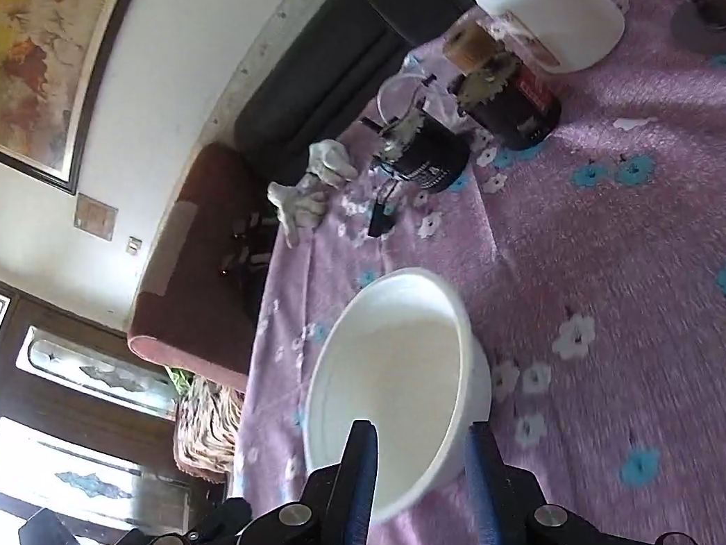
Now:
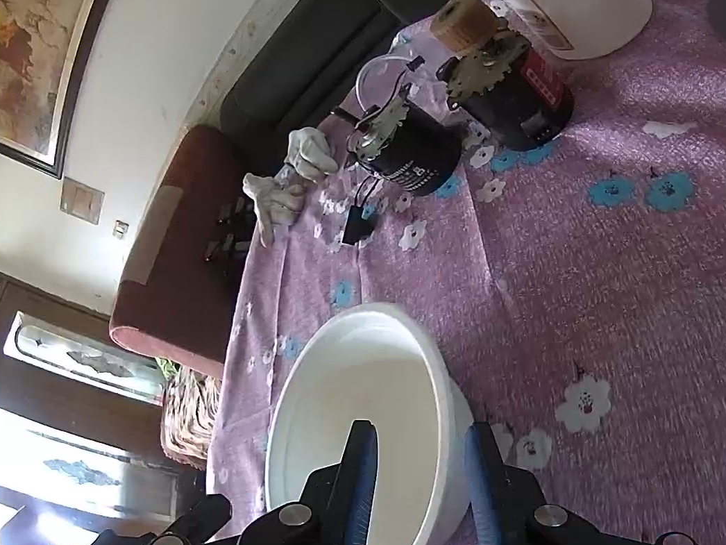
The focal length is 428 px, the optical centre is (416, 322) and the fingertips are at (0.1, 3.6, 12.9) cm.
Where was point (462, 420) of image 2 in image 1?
[479, 362]
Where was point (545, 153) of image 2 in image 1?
[537, 151]
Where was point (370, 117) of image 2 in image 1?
[391, 126]
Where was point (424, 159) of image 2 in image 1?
[438, 160]
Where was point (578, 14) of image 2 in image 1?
[562, 35]
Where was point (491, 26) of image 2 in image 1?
[490, 48]
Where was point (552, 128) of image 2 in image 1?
[543, 129]
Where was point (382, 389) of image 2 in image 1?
[407, 347]
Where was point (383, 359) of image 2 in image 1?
[410, 320]
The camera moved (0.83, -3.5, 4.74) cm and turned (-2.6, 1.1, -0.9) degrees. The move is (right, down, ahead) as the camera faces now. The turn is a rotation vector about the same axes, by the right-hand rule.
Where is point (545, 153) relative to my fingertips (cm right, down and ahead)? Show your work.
Match in image 1: (537, 151)
Lens distortion: too large to triangulate
Depth ≈ 22.7 cm
Right of the camera ≈ 7.5 cm
Down from the camera ≈ -9.8 cm
From the fingertips = (right, down, depth) - fingertips = (7.5, -9.8, 22.7) - (0.1, 3.6, 12.9) = (7.4, -13.4, 9.8) cm
Is that point where the fingertips would close? no
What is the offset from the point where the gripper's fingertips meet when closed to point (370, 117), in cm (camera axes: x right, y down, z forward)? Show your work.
Match in image 1: (391, 126)
Lens distortion: large, but it has little effect on this depth
With the camera's turn undone = (391, 126) rotated by (2.6, -1.1, 0.9) degrees = (385, 101)
Disparity in y = 101 - 117 = -16 px
Pixels from centre = 101 - 322 = -221 px
Depth = (focal length · move down - pixels from centre · move ahead) / disparity = (428 · (-3.5) - (-221) · 4.74) / (-16) = (-1498 - (-1047.54)) / (-16) = -450.46 / (-16) = 28.2 cm
Right of the camera ≈ -3.3 cm
Down from the camera ≈ -14.8 cm
From the fingertips = (right, down, depth) - fingertips = (-3.3, -14.8, 28.2) - (0.1, 3.6, 12.9) = (-3.4, -18.4, 15.3) cm
Is that point where the fingertips would close? no
